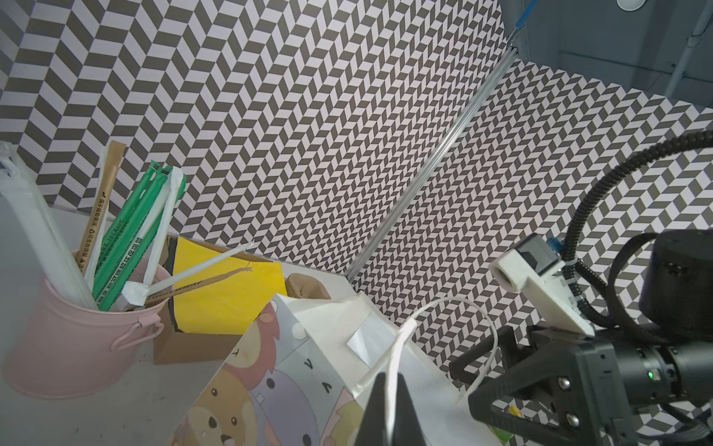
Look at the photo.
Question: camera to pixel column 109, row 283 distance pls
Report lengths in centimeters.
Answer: 27.9 cm

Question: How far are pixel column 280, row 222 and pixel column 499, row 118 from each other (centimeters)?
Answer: 75.5 cm

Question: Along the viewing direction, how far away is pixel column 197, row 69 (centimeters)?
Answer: 43.1 cm

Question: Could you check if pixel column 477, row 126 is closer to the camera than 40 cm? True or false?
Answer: False

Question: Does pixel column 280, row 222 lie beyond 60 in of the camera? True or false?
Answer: False

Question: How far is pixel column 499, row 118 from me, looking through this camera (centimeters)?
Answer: 81.2 cm

